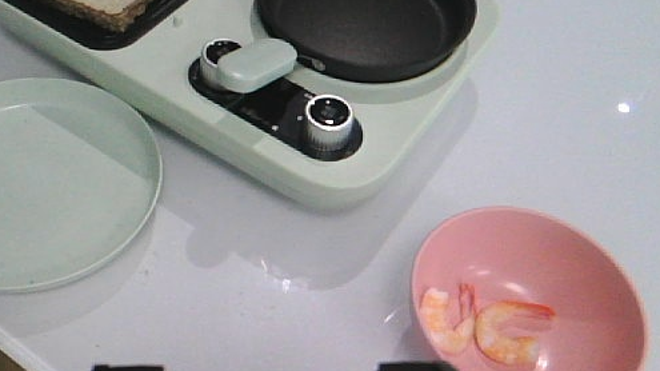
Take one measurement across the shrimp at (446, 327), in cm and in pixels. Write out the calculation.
True size ≈ 3.6 cm
Edge pixels: (446, 292), (446, 351)
Apparent size = 351 − 292 = 59 px
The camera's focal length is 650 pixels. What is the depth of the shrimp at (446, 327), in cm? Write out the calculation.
Distance = focal length × true size ÷ apparent size = 650 × 3.6 ÷ 59 = 39.7 cm
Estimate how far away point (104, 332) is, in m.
0.415
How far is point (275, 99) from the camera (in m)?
0.448
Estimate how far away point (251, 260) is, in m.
0.450
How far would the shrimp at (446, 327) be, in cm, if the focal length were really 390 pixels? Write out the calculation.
Distance = focal length × true size ÷ apparent size = 390 × 3.6 ÷ 59 = 23.8 cm
